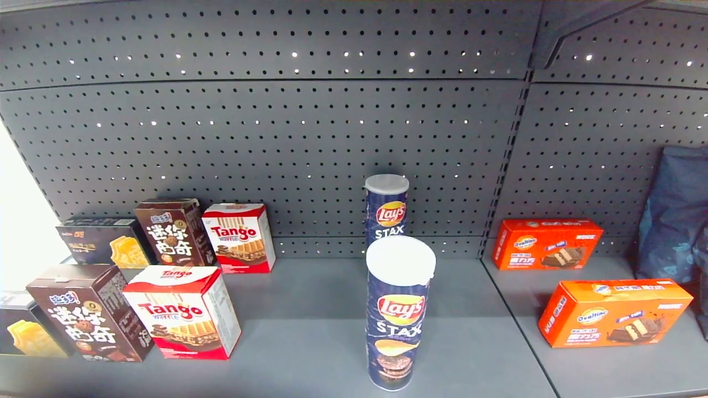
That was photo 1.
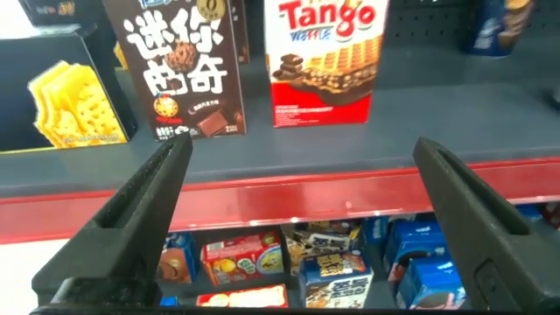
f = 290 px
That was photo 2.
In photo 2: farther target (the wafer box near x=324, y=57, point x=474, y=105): point x=474, y=105
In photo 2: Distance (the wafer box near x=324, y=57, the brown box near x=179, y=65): 12.3 cm
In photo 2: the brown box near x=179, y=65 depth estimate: 23.7 cm
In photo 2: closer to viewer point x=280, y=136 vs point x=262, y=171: point x=262, y=171
